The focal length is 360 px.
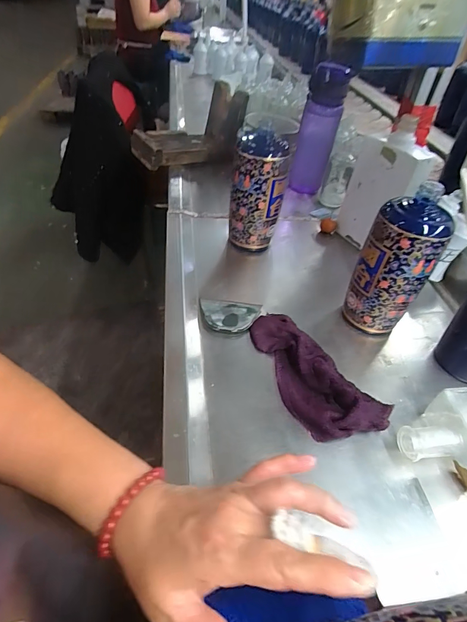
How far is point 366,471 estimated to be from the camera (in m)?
0.349

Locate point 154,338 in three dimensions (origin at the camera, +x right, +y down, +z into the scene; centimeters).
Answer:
(-26.1, 9.1, 118.8)

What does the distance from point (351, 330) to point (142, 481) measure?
342 mm

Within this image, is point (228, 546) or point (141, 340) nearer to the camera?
point (228, 546)

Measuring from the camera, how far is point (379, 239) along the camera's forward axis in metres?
0.413

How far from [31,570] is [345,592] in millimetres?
162

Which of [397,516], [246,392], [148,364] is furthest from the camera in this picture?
[148,364]

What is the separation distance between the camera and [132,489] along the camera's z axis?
9.75 inches

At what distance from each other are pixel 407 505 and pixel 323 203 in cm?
59.6

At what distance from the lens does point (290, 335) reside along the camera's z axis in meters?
0.440

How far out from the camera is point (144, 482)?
0.255m

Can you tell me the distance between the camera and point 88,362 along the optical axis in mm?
1114

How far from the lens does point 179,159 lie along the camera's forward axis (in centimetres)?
80.2

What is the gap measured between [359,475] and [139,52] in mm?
2711

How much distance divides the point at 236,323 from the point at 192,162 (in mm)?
516

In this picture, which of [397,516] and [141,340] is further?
[141,340]

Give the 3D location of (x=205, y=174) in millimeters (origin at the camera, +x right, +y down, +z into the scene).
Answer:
(-62, -309, 816)

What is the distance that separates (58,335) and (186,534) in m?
1.091

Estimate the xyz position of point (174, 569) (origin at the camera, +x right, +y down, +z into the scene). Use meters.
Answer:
(-0.033, 0.148, 0.207)

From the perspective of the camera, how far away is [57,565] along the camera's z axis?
210 millimetres

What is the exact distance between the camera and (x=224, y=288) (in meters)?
0.631

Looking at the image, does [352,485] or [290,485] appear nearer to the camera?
[290,485]

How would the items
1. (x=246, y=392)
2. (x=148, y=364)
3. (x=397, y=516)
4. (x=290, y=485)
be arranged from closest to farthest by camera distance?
(x=290, y=485) < (x=397, y=516) < (x=246, y=392) < (x=148, y=364)
